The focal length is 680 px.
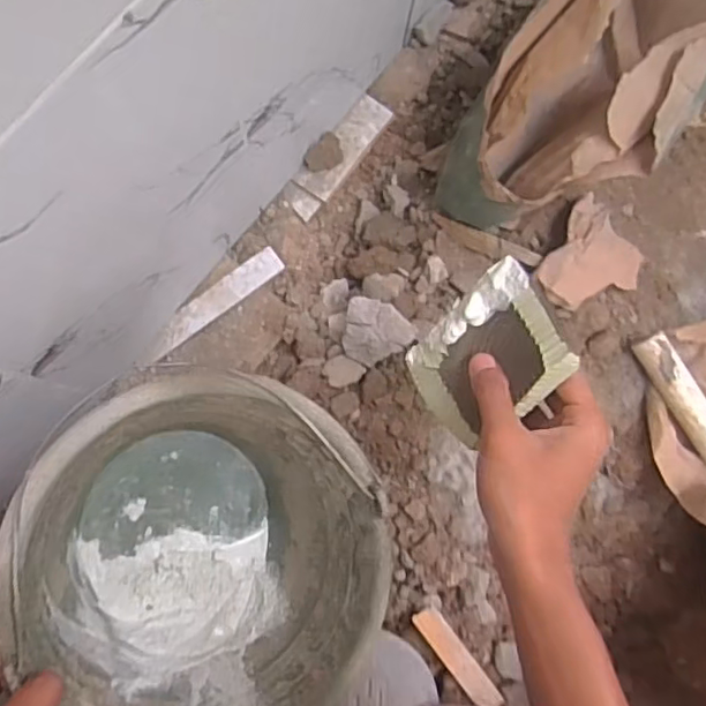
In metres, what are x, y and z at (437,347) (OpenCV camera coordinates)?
(0.060, -0.004, 0.486)

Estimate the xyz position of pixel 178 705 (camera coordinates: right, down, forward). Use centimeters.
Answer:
(-12.5, 25.1, 49.3)

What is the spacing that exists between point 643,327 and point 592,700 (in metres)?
0.42

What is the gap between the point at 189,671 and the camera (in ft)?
1.73

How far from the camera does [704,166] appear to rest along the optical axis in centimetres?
78.5

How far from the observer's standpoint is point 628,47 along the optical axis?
0.76m

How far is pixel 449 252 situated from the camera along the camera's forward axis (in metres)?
0.74

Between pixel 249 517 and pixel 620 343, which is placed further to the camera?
pixel 620 343

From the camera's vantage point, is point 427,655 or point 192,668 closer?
point 192,668

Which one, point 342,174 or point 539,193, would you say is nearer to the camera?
point 539,193

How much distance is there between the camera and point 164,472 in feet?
1.92

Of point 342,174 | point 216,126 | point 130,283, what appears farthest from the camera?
point 342,174

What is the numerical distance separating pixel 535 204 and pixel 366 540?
34.4 centimetres

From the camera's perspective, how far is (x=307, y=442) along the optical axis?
514 millimetres

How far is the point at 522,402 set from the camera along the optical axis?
0.45 metres

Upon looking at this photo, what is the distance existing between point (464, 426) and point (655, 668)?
0.41m

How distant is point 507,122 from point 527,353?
284 millimetres

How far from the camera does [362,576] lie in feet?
1.67

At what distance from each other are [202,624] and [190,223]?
336 millimetres

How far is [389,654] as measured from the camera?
0.64 m

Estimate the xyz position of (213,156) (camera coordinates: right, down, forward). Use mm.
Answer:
(-110, -155, 531)

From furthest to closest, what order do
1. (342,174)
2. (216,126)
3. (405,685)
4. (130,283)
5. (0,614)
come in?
(342,174) > (405,685) > (130,283) > (216,126) > (0,614)

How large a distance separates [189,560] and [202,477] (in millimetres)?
69
